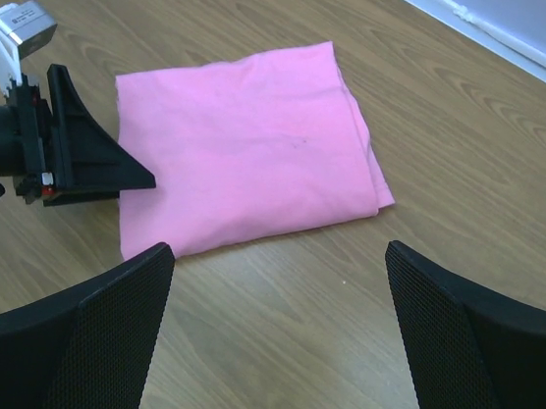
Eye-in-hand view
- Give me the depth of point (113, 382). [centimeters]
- Estimated at 10.4 centimeters.
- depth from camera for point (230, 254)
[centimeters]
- Roughly 38.2 centimeters.
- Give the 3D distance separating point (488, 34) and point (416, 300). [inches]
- approx 19.2 inches
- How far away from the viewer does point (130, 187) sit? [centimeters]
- 34.8 centimeters, roughly.
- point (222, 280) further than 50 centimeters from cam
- No
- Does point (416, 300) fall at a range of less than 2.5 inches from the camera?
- No
